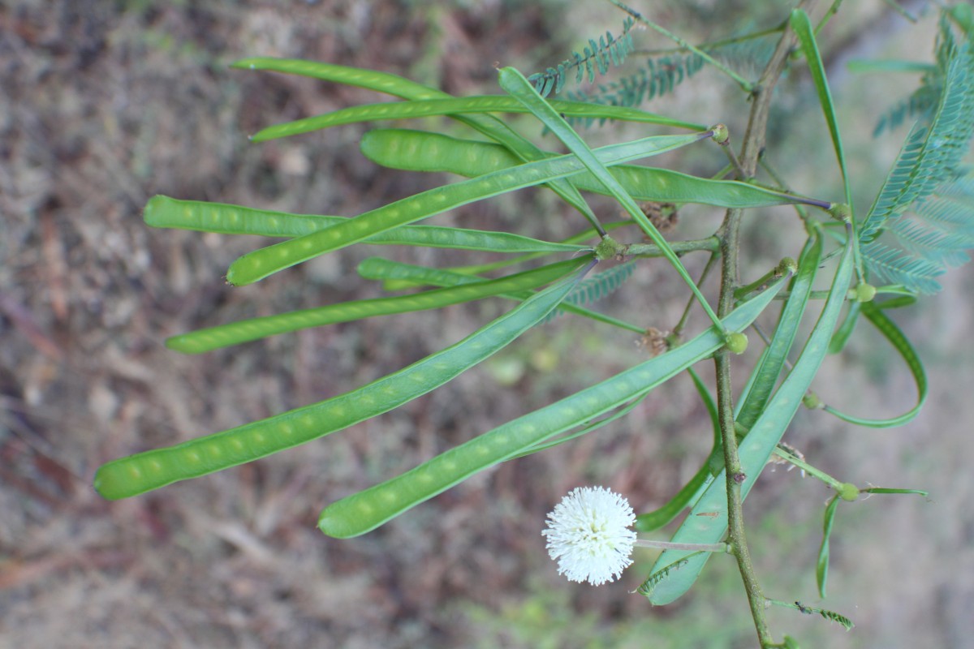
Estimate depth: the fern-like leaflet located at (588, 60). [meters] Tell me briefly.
The distance from the camera to the fern-like leaflet located at (588, 60) is 0.202m.

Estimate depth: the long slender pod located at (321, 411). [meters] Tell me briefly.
The distance from the camera to the long slender pod located at (321, 411) is 0.168m.

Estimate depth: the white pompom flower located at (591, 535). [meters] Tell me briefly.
The distance from the camera to the white pompom flower located at (591, 535) is 0.184m.

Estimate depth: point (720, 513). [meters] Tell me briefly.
The distance from the camera to point (720, 513) is 0.175m.

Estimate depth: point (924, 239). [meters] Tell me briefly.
The distance from the camera to point (924, 239) is 0.234m.

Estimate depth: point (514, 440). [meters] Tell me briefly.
The distance from the camera to point (514, 440) is 0.163m.

